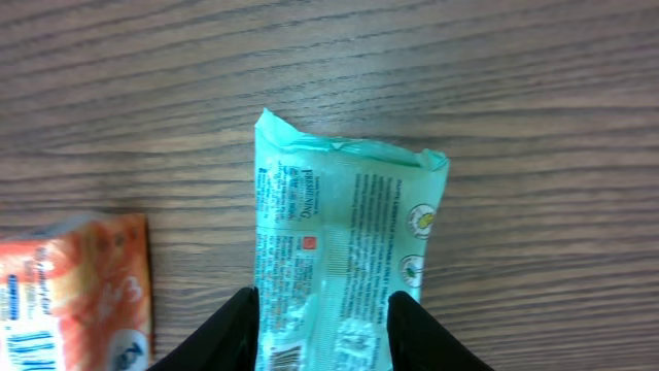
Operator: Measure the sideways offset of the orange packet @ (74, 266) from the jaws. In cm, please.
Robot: Roughly 8.6 centimeters to the left.
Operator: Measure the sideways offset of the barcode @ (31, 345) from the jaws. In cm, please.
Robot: Roughly 9.6 centimeters to the left.
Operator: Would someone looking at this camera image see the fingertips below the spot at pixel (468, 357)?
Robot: No.
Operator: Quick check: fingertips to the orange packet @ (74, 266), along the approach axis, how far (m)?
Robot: Estimated 0.018 meters.
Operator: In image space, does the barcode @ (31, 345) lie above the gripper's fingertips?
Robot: No.
